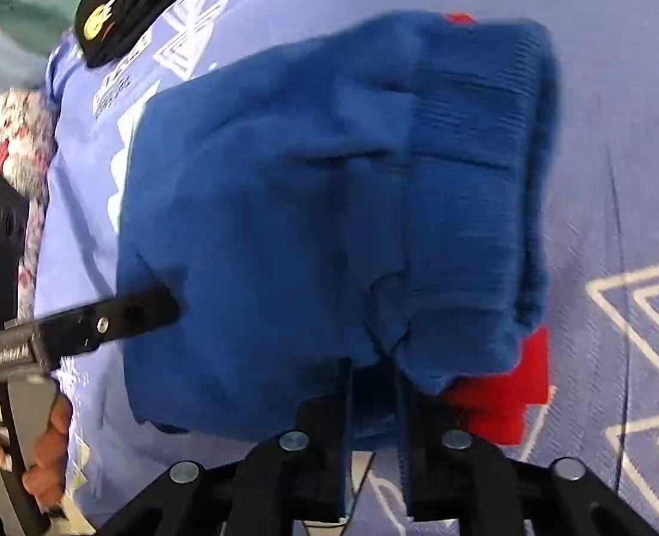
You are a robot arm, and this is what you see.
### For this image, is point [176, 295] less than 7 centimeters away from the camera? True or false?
False.

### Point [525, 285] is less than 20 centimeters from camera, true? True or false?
True.

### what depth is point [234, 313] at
12.6 centimeters.

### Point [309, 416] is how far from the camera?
8.5 centimeters.

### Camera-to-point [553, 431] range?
9.3 centimeters.

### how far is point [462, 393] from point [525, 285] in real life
3.5 centimeters.

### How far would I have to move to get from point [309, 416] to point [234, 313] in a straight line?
5.4 centimeters.

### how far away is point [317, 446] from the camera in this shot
7.5 centimeters.

